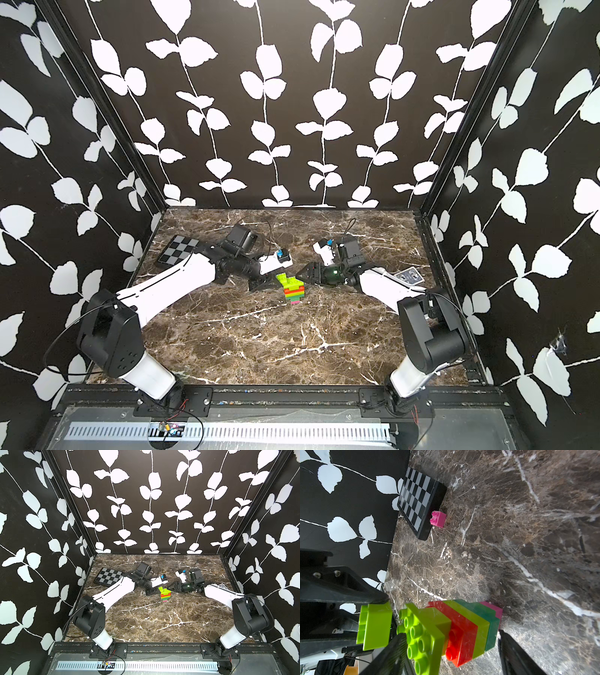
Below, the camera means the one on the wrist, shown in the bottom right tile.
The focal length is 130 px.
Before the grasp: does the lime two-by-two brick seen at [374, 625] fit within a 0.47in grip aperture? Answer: no
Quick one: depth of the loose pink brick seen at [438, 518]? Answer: about 11.7in
